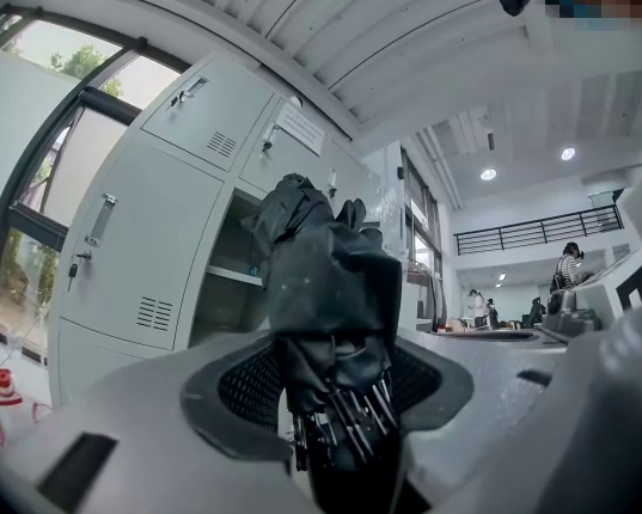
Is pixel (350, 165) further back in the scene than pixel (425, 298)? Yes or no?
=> No.
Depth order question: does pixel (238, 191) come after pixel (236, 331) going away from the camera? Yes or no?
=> No.
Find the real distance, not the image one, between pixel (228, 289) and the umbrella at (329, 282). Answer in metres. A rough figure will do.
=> 0.81 metres.
